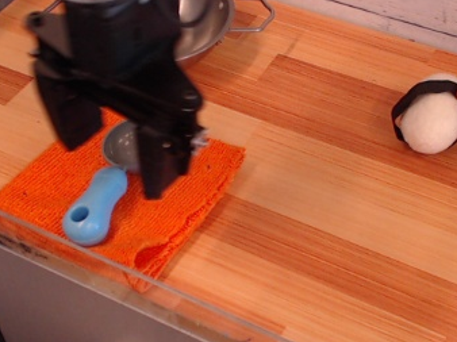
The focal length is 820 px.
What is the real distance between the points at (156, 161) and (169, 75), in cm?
3.9
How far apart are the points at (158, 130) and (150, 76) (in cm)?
2.4
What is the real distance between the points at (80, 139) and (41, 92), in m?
0.04
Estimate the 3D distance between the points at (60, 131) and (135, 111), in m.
0.06
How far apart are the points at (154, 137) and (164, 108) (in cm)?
1.3
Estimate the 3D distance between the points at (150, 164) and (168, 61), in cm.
4.7
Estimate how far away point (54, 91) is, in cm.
38.3
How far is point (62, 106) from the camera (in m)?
0.39
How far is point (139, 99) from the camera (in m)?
0.37
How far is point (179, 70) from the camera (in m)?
0.36
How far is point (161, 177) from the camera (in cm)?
37.3
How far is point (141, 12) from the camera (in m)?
0.34
